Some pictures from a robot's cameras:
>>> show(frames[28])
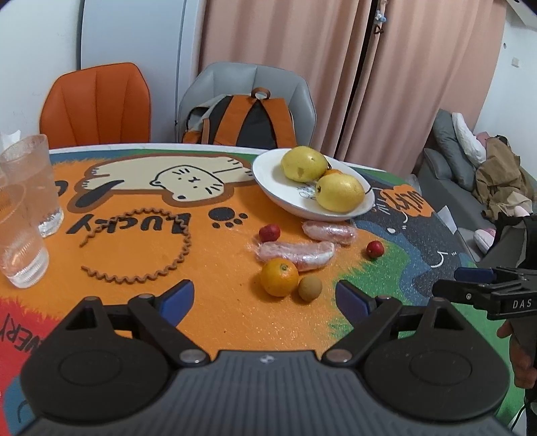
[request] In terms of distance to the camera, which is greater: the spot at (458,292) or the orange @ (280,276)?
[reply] the orange @ (280,276)
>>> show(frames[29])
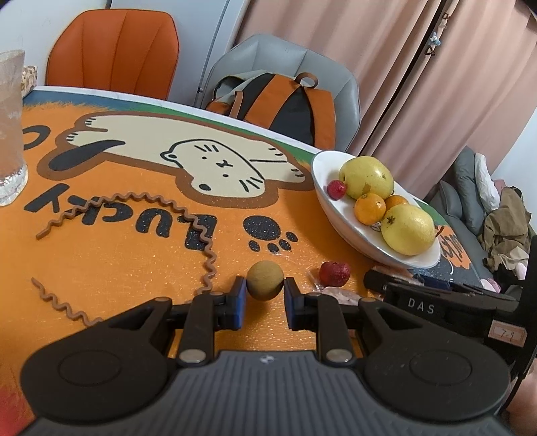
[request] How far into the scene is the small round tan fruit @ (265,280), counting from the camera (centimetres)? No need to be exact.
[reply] about 15 centimetres
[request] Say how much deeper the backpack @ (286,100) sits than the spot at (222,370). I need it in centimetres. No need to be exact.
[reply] about 56 centimetres
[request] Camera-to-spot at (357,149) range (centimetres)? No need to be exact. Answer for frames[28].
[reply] about 171 centimetres
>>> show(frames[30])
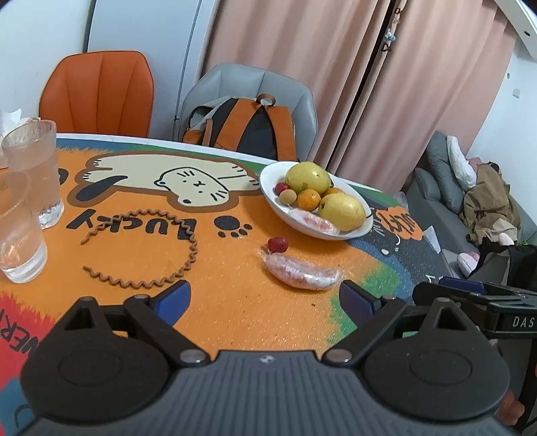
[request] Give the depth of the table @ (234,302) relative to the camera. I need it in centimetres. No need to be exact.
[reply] about 26 centimetres
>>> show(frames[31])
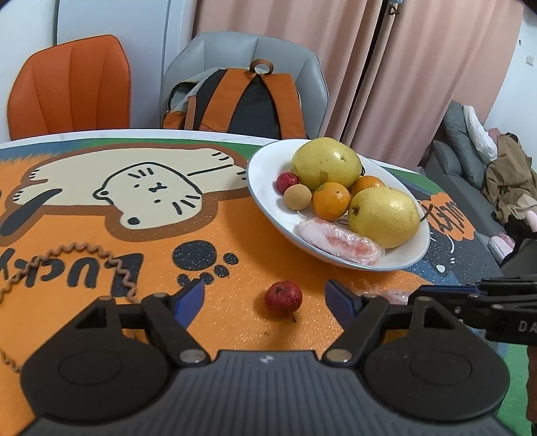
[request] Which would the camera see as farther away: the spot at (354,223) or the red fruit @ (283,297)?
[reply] the spot at (354,223)
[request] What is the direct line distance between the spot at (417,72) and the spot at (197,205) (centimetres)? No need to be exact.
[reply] about 173 centimetres
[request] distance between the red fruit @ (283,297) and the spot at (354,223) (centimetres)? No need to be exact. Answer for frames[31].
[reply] about 10 centimetres
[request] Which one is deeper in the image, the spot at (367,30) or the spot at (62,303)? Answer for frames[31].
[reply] the spot at (367,30)
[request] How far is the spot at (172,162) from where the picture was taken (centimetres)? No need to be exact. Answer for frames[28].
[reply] about 44 centimetres
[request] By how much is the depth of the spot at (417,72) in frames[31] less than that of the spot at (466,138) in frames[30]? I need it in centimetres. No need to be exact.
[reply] 58 centimetres
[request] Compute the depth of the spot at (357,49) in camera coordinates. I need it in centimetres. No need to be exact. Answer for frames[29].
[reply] about 109 centimetres
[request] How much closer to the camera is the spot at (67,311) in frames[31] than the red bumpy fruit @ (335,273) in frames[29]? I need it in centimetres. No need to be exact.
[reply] 7 centimetres
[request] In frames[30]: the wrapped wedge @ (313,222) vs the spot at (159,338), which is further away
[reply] the wrapped wedge @ (313,222)
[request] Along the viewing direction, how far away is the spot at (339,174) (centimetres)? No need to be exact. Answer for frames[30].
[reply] about 182 centimetres
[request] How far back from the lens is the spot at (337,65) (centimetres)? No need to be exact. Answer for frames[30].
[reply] about 130 centimetres
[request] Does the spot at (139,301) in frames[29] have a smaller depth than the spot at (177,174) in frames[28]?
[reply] yep
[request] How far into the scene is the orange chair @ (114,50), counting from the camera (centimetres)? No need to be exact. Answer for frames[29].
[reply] about 59 centimetres
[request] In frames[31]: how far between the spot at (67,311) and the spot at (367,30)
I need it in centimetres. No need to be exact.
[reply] about 161 centimetres
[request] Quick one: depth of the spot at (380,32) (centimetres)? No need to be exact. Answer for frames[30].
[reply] about 113 centimetres
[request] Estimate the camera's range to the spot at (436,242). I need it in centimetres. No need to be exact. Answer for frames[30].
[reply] about 148 centimetres
